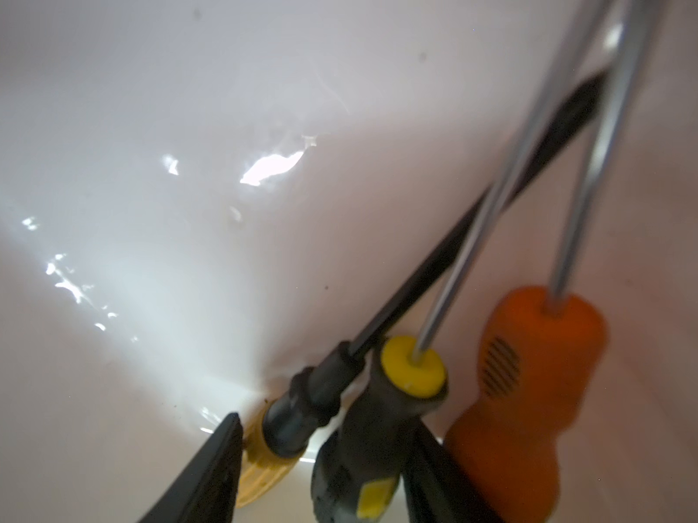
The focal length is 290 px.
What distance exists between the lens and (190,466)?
0.07 metres

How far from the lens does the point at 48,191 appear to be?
2.60 inches

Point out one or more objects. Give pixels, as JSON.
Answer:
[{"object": "orange screwdriver", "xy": [526, 384]}, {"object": "grey-and-yellow screwdriver", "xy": [371, 444]}, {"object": "yellow-handled screwdriver", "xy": [255, 461]}]

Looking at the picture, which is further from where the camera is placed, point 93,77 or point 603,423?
point 603,423

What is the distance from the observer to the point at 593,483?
91mm

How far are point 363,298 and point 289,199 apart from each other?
1.29 inches

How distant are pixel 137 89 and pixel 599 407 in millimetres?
135

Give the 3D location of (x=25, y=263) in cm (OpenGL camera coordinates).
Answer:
(-8.7, -0.1, -7.2)

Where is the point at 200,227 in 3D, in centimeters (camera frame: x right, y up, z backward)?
(-3.8, 0.8, -7.2)

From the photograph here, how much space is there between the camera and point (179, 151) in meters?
0.06

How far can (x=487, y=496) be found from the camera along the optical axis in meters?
0.07

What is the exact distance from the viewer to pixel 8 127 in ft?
0.19

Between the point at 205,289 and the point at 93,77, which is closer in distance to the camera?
the point at 93,77

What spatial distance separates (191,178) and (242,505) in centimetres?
8.1

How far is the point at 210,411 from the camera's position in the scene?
11.3 cm

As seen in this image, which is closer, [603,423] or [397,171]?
[397,171]

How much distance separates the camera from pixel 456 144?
60 mm

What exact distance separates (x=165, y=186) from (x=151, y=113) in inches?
0.59
